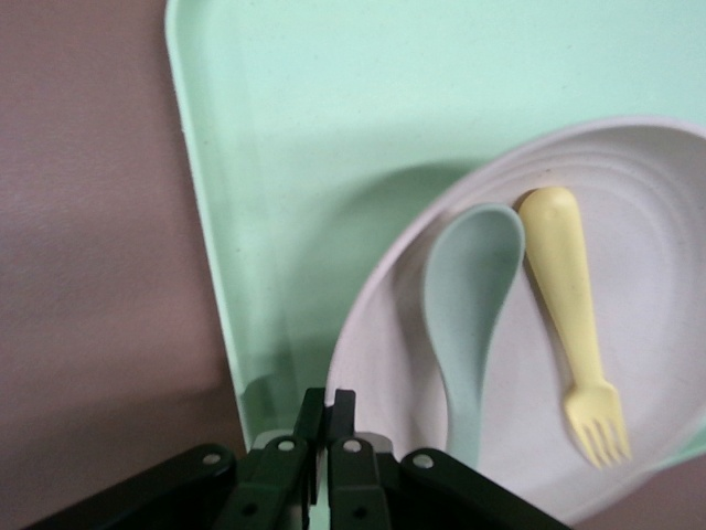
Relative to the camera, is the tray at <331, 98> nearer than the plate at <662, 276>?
yes
